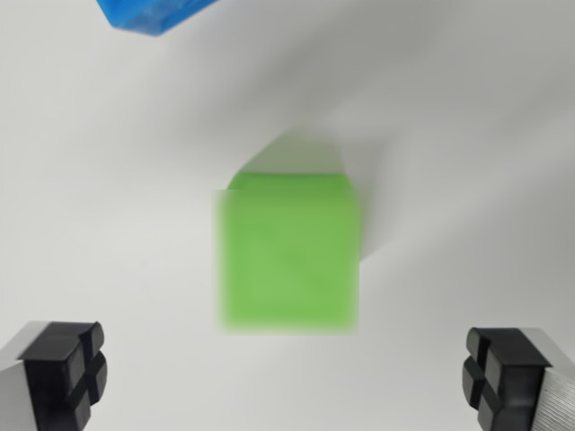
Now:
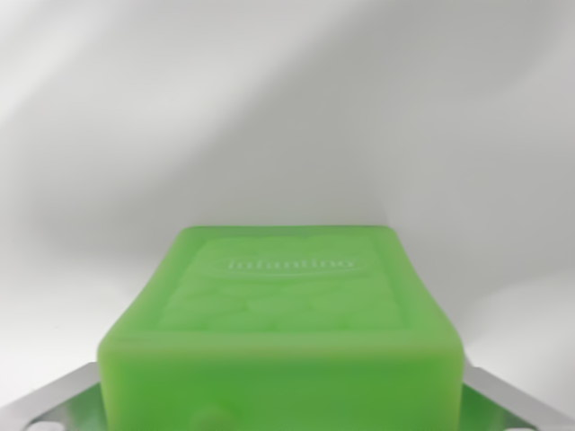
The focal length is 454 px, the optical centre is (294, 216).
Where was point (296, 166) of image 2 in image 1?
[293, 140]
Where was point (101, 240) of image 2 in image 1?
[189, 177]
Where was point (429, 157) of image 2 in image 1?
[361, 137]
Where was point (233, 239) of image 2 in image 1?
[260, 176]
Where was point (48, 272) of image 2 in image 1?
[159, 194]
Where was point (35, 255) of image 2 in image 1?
[153, 185]
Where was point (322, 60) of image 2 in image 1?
[307, 86]
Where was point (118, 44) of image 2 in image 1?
[206, 76]
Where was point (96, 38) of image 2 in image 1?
[195, 73]
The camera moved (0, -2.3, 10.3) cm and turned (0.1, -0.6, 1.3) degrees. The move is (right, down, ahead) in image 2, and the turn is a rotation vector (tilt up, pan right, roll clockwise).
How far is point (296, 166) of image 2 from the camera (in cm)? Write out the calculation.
In image 1: (293, 140)
Lens distortion: small
Corrected for the turn = (293, 140) rotated by (-0.1, 0.6, -1.3) degrees = (296, 141)
Parallax in y = 141 - 166 = -25 px
Pixels from centre = 141 - 216 = -75 px
Depth = (focal length * move down - pixels from centre * move ahead) / parallax = (454 * (-2.3) - (-75) * 10.3) / (-25) = (-1044.2 - (-772.5)) / (-25) = -271.7 / (-25) = 10.9 cm
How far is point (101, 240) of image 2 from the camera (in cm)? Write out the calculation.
In image 1: (189, 177)
Lens distortion: small
Corrected for the turn = (189, 177) rotated by (-0.1, 0.6, -1.3) degrees = (193, 180)
Parallax in x = 193 - 101 = 92 px
Pixels from centre = 193 - 294 = -101 px
Depth = (focal length * move right - pixels from centre * move ahead) / parallax = (454 * 0 - (-101) * 10.3) / 92 = (0 - (-1040.3)) / 92 = 1040.3 / 92 = 11.3 cm
